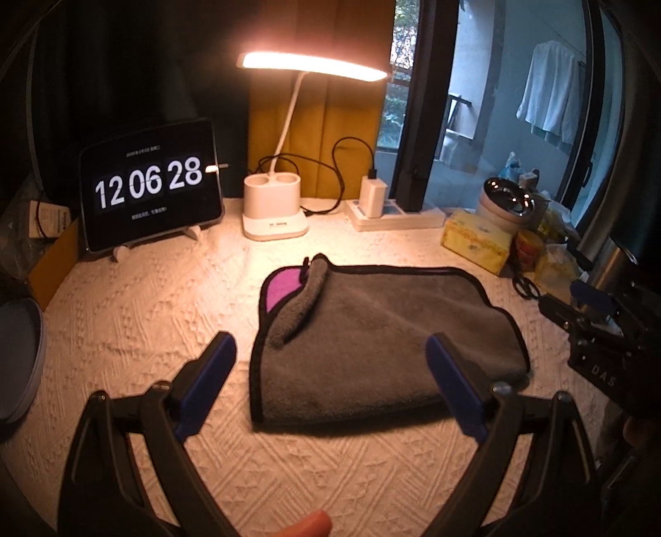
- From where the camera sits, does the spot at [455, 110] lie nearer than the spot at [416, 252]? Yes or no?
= No.
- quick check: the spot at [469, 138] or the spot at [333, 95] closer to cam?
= spot at [333, 95]
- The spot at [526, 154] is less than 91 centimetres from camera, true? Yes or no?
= No.
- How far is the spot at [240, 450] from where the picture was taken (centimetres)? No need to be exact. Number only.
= 15
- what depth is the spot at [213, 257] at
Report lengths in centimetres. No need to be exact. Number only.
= 33
